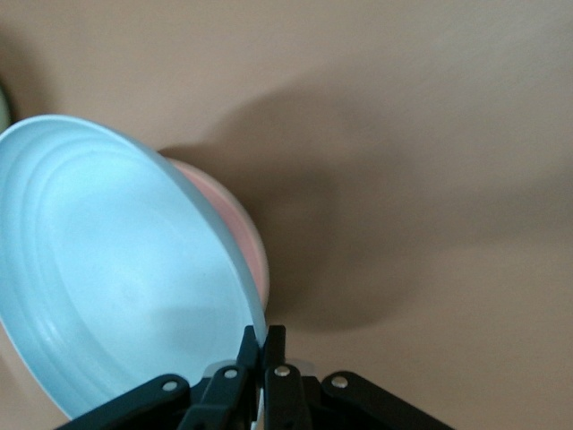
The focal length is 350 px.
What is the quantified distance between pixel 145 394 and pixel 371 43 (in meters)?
0.237

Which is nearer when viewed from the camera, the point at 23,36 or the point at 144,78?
the point at 144,78

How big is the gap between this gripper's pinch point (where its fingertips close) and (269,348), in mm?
28

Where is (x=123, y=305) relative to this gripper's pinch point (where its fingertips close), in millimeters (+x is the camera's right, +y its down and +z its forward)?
(-82, -10, 29)

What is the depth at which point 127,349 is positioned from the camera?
7.93 inches

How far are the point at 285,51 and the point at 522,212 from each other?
7.98 inches

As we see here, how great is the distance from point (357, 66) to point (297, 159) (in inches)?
3.11

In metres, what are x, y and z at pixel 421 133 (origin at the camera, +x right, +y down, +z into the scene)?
(0.093, -0.058, 0.241)

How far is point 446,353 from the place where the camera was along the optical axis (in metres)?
0.283

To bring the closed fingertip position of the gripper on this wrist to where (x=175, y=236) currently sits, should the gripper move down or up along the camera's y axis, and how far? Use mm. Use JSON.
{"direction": "up", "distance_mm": 50}

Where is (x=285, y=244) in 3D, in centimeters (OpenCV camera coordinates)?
(-0.3, 2.3, 29.4)

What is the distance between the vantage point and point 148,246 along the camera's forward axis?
0.175 m

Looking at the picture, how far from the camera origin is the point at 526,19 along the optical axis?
20.7cm

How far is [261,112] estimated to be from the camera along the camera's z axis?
0.879 feet

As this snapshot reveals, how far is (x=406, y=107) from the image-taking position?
24.0 cm

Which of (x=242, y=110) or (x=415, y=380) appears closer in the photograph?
(x=242, y=110)

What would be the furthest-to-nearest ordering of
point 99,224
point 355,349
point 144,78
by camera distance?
1. point 355,349
2. point 144,78
3. point 99,224

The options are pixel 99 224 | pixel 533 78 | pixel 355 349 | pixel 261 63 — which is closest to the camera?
pixel 99 224

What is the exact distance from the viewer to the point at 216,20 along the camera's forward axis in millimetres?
258

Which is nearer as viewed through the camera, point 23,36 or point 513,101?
point 513,101

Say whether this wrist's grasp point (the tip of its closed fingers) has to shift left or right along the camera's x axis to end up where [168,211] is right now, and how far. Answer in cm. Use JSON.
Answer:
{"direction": "left", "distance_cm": 4.5}

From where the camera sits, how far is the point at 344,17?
23.4 cm

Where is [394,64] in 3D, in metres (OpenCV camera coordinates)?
(0.072, -0.103, 0.234)

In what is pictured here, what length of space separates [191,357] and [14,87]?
0.319 meters

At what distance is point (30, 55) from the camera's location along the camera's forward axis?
12.23 inches

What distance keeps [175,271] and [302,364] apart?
186mm

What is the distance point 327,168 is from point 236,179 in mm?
76
